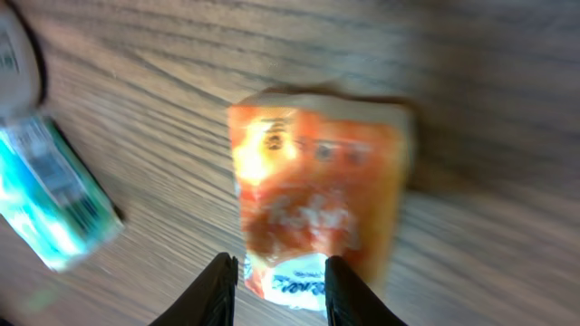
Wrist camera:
The left/right gap between the gripper fingers and the mint-green packet near (57,211) measures 11.8 cm left.
Laterally, the white barcode label near (29,135) lies away from the gripper tips by 13.2 cm left.
Along the camera's viewing axis, the white barcode label near (29,135) is 14.9 cm out.
To be level with the mint-green packet near (57,211), the gripper must still advance 5.2 cm.
